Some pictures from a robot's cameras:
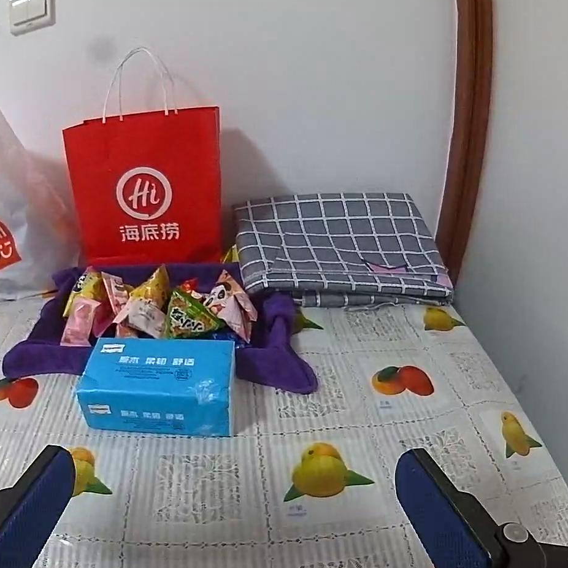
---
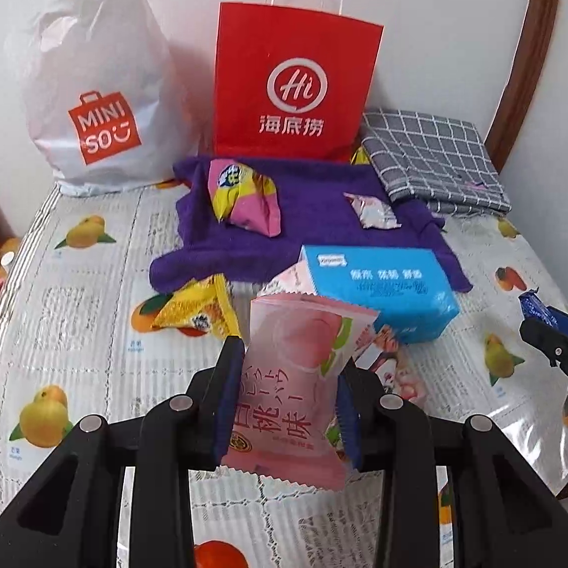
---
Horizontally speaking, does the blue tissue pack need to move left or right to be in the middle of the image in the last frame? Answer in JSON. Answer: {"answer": "left"}
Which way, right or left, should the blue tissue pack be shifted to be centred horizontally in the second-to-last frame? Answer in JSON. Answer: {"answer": "right"}
